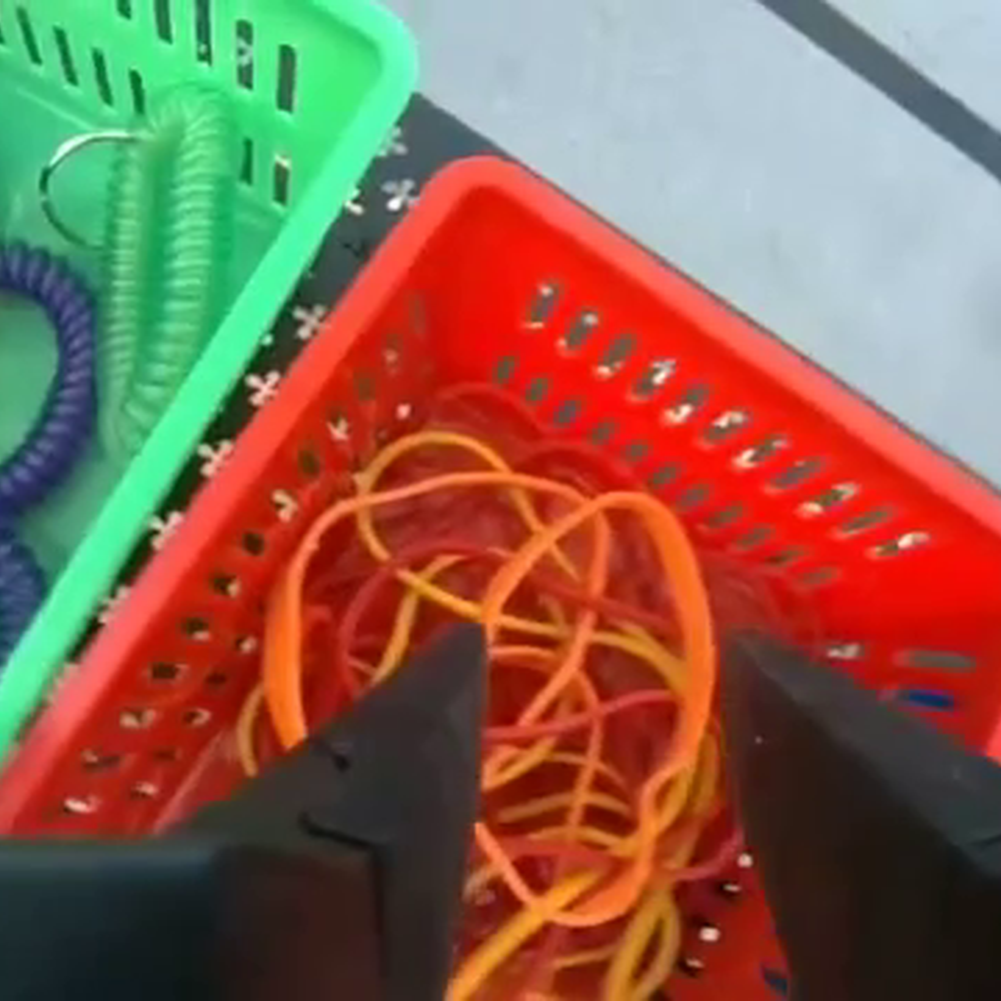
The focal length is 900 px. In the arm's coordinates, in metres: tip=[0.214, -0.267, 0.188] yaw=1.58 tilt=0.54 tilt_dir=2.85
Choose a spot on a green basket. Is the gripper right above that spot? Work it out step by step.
Green basket: pixel (51, 68)
Where the gripper would land: (547, 655)
Offset right in the image ≈ -0.088 m
Offset up in the image ≈ 0.101 m
Image right, in the arm's axes = (cos(yaw), sin(yaw)) = (cos(1.58), sin(1.58)) = (-0.009, 1.000)
Image up, in the arm's axes = (-sin(yaw), cos(yaw)) = (-1.000, -0.009)
Move = offset right × image right + offset up × image up = -0.088 × (-0.009, 1.000) + 0.101 × (-1.000, -0.009) = (-0.100, -0.089) m
Target = tip + move = (0.214, -0.267) + (-0.100, -0.089) = (0.114, -0.356) m
Distance to move = √((-0.100)² + (-0.089)²) = 0.134 m
Lined up (within 0.02 m)? 0.134 ≥ 0.02, so no
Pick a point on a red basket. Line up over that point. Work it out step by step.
Red basket: pixel (507, 293)
Where the gripper would land: (547, 655)
Offset right in the image ≈ -0.010 m
Offset up in the image ≈ 0.056 m
Image right, in the arm's axes = (cos(yaw), sin(yaw)) = (cos(1.58), sin(1.58)) = (-0.009, 1.000)
Image up, in the arm's axes = (-sin(yaw), cos(yaw)) = (-1.000, -0.009)
Move = offset right × image right + offset up × image up = -0.010 × (-0.009, 1.000) + 0.056 × (-1.000, -0.009) = (-0.056, -0.011) m
Target = tip + move = (0.214, -0.267) + (-0.056, -0.011) = (0.158, -0.278) m
Distance to move = √((-0.056)² + (-0.011)²) = 0.057 m
Already lined up (within 0.02 m)? 0.057 ≥ 0.02, so no
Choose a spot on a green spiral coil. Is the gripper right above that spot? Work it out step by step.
Green spiral coil: pixel (173, 182)
Where the gripper would land: (547, 655)
Offset right in the image ≈ -0.064 m
Offset up in the image ≈ 0.077 m
Image right, in the arm's axes = (cos(yaw), sin(yaw)) = (cos(1.58), sin(1.58)) = (-0.009, 1.000)
Image up, in the arm's axes = (-sin(yaw), cos(yaw)) = (-1.000, -0.009)
Move = offset right × image right + offset up × image up = -0.064 × (-0.009, 1.000) + 0.077 × (-1.000, -0.009) = (-0.076, -0.065) m
Target = tip + move = (0.214, -0.267) + (-0.076, -0.065) = (0.138, -0.332) m
Distance to move = √((-0.076)² + (-0.065)²) = 0.100 m
Lined up (within 0.02 m)? 0.100 ≥ 0.02, so no
